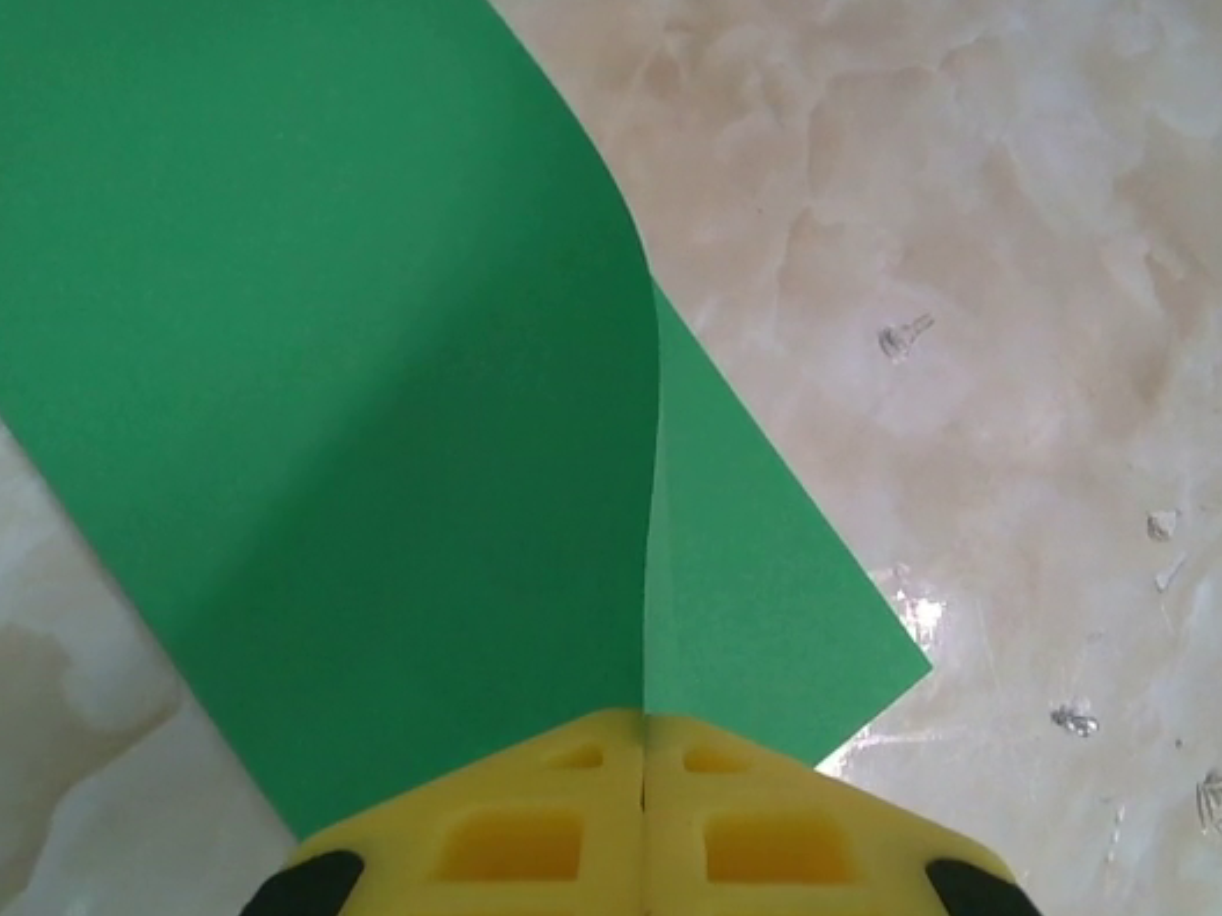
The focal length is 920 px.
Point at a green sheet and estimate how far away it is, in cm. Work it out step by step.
Location: (279, 258)
Edge pixels: (72, 516), (595, 155)
Apparent size = sqrt((595 - 72)**2 + (516 - 155)**2) = 635 px
True size ~ 9.8 cm
Distance = focal length * true size / apparent size = 920 * 9.8 / 635 = 14.2 cm
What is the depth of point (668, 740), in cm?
8.4
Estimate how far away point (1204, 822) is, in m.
0.18
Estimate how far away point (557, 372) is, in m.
0.15
